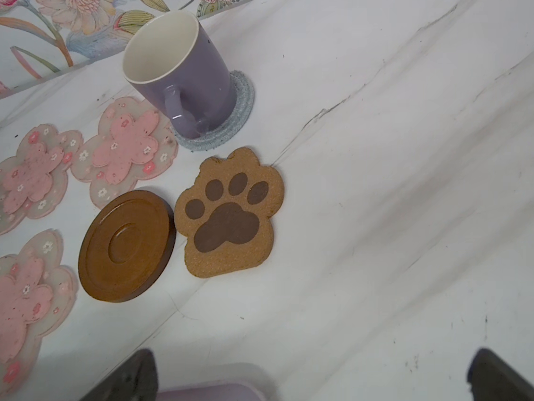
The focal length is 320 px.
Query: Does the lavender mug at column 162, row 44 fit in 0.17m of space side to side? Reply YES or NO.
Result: YES
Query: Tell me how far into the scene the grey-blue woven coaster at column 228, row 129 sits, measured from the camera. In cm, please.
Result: 35.4cm
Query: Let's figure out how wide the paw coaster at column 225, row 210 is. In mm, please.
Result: 113mm
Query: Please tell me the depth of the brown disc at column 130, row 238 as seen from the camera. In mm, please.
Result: 330mm
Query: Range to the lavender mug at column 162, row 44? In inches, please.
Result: 13.1in
